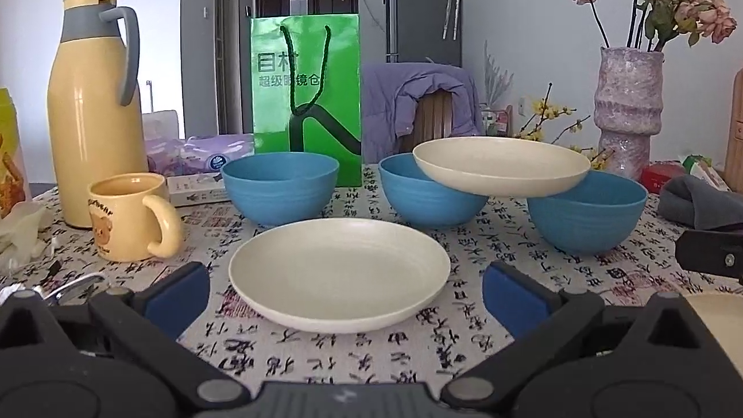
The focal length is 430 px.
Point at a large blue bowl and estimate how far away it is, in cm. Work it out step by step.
Position in the image: (273, 188)
Edge pixels: (229, 196), (336, 178)
Apparent size = √((336 − 229)² + (196 − 178)²) = 109 px
True size ≈ 12.6 cm
Distance from the camera = focal length × true size ÷ apparent size = 430 × 12.6 ÷ 109 = 49.7 cm
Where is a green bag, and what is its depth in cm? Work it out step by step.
Position in the image: (305, 61)
Edge pixels: (253, 101), (359, 100)
Apparent size = √((359 − 253)² + (101 − 100)²) = 106 px
True size ≈ 16.5 cm
Distance from the camera = focal length × true size ÷ apparent size = 430 × 16.5 ÷ 106 = 66.9 cm
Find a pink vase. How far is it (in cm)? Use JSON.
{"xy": [627, 97], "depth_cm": 60.5}
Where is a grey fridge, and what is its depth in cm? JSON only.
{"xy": [417, 6], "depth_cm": 304.5}
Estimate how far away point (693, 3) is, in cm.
52.2
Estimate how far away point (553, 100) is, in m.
1.672
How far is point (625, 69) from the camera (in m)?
0.601
